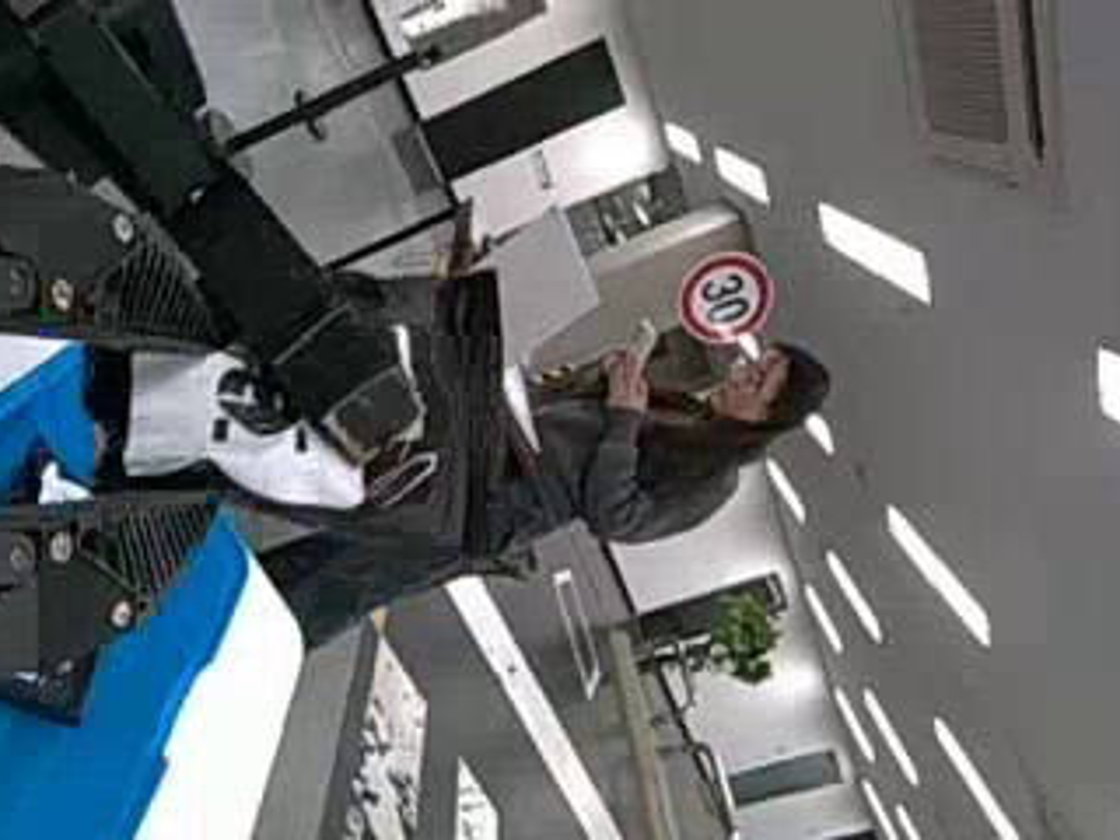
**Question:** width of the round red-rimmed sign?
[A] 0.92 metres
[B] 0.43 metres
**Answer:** [B]

